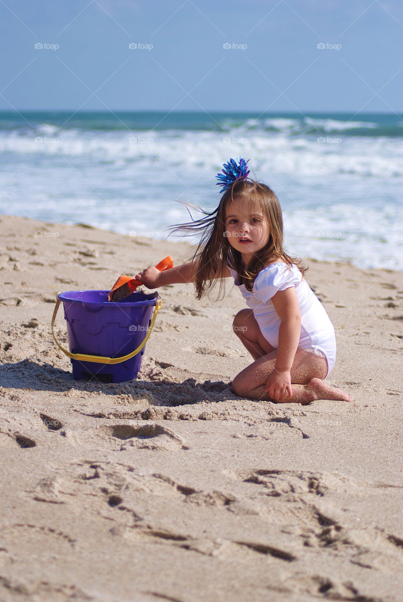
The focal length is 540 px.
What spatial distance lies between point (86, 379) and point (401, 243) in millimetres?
4903

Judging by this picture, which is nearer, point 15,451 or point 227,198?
point 15,451

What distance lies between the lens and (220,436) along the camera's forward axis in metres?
1.93

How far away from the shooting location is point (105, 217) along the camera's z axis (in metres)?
7.62

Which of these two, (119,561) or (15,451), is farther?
(15,451)

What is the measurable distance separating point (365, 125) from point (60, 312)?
80.6ft

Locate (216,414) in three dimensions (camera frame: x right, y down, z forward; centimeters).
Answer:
(6, 45, 212)

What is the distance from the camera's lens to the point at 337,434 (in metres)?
1.99

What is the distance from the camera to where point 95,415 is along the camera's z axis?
2062 millimetres

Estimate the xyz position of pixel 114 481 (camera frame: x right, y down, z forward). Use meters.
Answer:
(-0.25, 0.52, 1.55)

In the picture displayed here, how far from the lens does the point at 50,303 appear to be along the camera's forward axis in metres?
3.73

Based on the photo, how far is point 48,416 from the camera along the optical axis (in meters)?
2.02

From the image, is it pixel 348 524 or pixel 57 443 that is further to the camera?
pixel 57 443

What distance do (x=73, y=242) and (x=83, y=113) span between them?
4200 cm

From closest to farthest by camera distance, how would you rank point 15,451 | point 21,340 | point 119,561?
1. point 119,561
2. point 15,451
3. point 21,340

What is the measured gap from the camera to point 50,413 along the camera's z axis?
6.75 ft

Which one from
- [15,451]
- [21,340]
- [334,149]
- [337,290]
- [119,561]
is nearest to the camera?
[119,561]

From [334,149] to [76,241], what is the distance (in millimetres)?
12149

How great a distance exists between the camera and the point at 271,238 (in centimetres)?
234

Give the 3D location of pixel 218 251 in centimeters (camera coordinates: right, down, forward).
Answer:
(8, -23, 248)

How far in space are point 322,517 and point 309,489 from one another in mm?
135

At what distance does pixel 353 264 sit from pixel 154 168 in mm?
8105

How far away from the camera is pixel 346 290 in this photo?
463 centimetres
